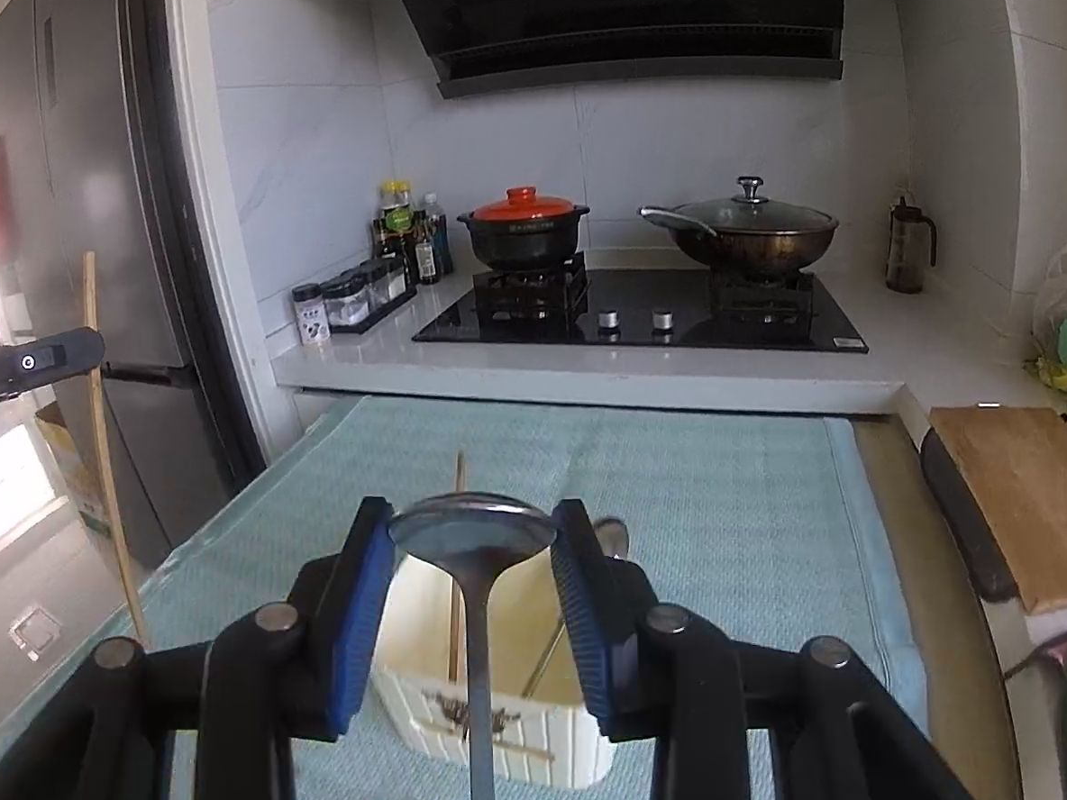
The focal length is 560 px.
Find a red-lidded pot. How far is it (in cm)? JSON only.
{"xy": [525, 231], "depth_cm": 95.2}
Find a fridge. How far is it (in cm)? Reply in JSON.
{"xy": [70, 109], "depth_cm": 87.1}
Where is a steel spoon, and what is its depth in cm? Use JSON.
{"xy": [470, 536], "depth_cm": 12.3}
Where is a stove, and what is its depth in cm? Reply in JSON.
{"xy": [570, 304], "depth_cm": 99.6}
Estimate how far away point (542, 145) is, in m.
1.20
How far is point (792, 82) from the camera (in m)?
0.93
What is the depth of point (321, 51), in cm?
102.8
